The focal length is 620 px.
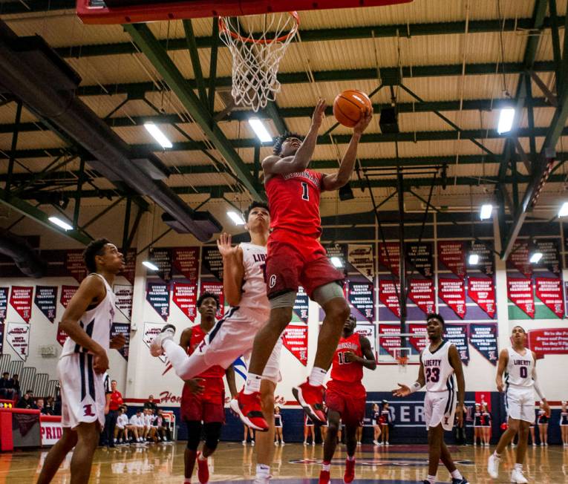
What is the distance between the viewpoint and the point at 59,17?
14508 millimetres

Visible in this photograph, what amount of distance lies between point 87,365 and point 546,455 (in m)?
14.6

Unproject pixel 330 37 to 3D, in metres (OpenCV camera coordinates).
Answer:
(1.09, -4.83, 14.64)

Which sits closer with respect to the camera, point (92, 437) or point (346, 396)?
point (92, 437)

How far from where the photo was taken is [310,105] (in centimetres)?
1828

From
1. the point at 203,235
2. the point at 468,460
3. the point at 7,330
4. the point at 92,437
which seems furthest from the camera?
the point at 7,330

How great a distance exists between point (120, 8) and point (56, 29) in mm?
10592

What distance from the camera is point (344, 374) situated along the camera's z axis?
345 inches

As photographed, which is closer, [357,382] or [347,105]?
[347,105]

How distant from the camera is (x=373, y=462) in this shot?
1288cm

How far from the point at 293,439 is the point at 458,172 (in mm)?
11790

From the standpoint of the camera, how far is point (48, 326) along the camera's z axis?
26.0 meters

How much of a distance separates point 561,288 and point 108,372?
707 inches

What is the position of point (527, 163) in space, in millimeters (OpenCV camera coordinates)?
(6488, -2087, 16531)

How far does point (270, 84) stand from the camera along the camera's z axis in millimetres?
8828

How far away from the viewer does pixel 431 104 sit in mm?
18109

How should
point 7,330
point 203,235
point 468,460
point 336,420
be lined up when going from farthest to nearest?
point 7,330
point 203,235
point 468,460
point 336,420

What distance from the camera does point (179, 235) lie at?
26.6 meters

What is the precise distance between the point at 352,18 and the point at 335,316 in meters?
11.4

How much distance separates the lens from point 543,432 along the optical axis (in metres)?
21.8

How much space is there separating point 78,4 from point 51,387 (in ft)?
71.7

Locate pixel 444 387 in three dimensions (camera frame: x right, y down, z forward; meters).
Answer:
(2.15, 1.95, 8.34)

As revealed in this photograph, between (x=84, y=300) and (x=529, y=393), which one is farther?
(x=529, y=393)
